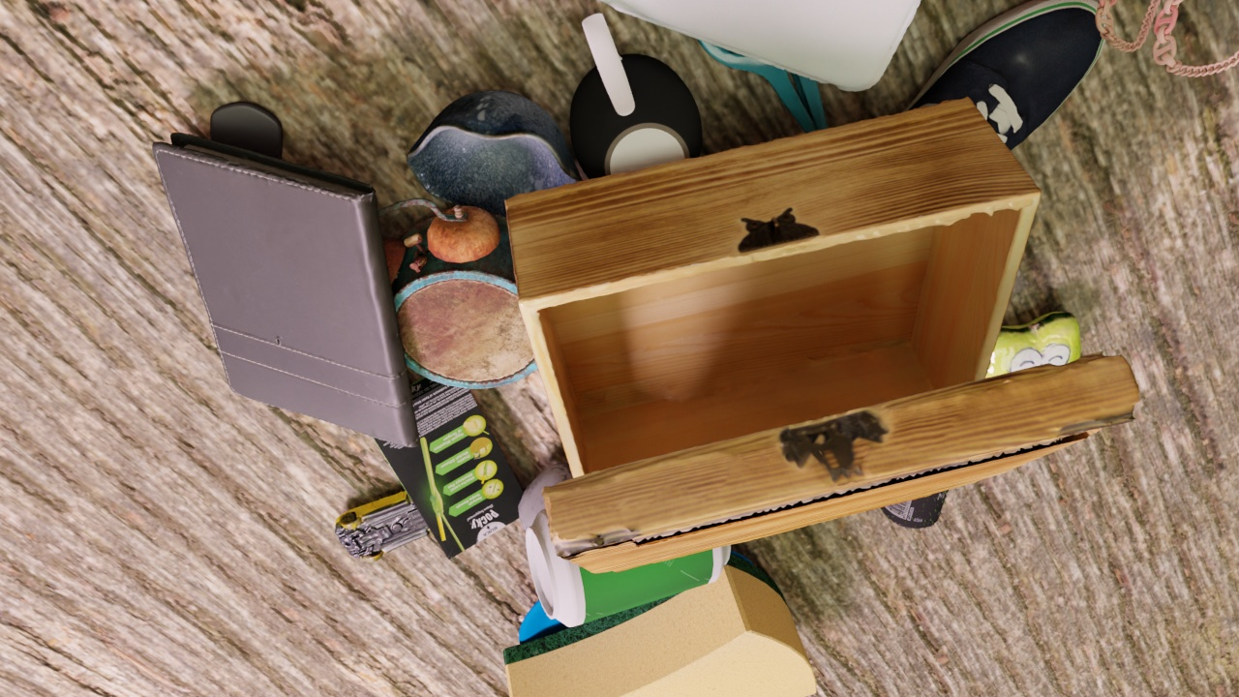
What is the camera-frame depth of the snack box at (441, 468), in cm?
71.4
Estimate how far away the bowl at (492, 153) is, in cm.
57.2
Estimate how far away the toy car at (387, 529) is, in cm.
75.3
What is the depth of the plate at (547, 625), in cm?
81.3
